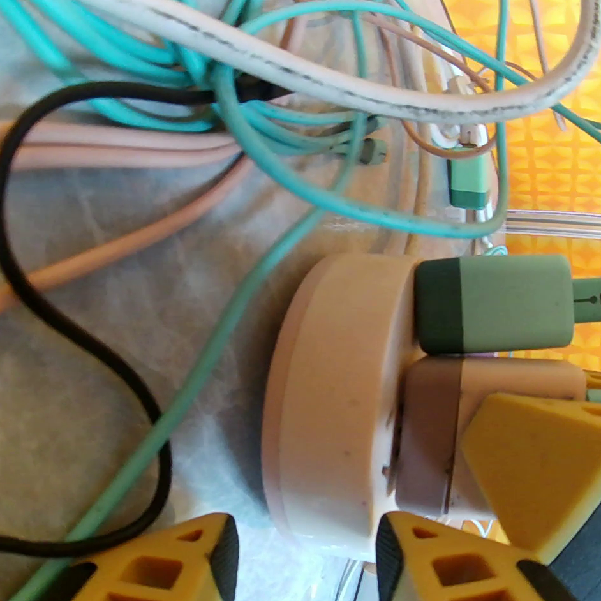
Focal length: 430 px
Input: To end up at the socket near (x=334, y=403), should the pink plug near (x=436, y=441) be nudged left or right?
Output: left
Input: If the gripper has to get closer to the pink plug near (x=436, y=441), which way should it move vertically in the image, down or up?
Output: up
